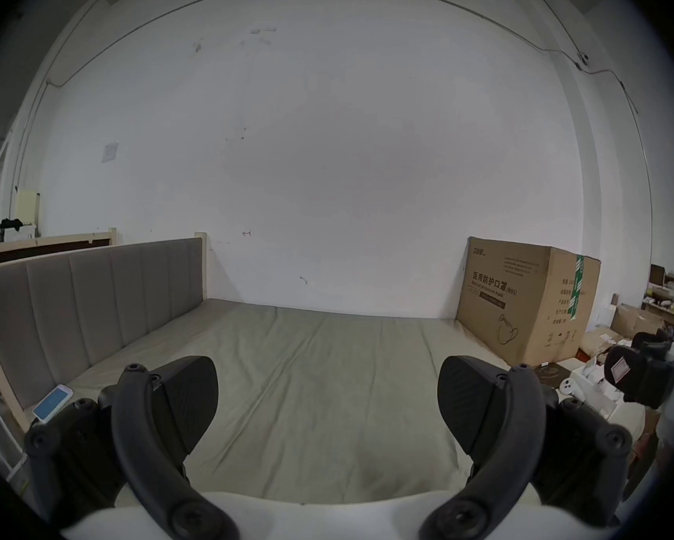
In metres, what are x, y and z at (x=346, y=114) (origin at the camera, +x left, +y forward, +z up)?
(-0.062, 1.018, 0.840)

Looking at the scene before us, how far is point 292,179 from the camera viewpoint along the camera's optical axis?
1.083 meters

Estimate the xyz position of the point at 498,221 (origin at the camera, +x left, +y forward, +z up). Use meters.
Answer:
(-1.013, 1.139, 0.289)

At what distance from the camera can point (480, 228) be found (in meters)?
1.147

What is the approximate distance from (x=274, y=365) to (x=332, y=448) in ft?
1.153

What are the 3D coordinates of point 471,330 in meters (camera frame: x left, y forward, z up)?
(-0.733, 1.054, -0.334)

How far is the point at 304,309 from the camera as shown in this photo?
1212 millimetres

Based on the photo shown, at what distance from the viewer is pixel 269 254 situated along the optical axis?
1.153 m

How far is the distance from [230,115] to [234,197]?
0.522 metres

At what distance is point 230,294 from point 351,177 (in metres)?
0.935

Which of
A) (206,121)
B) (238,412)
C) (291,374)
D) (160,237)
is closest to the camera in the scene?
(238,412)

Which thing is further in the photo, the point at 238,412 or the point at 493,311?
the point at 493,311

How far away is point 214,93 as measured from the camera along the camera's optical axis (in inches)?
37.65

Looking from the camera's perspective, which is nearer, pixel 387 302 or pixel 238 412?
pixel 238 412

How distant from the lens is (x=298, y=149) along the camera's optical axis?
3.452 ft

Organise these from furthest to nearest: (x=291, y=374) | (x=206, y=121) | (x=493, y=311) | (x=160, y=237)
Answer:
1. (x=160, y=237)
2. (x=206, y=121)
3. (x=493, y=311)
4. (x=291, y=374)

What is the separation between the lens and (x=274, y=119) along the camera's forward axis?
1.013 meters

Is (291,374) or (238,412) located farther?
(291,374)

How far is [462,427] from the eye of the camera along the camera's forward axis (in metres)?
0.062

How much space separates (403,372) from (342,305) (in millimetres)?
579

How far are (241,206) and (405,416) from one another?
117.6cm

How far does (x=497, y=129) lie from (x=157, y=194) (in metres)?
2.264

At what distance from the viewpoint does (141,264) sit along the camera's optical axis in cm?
62.4
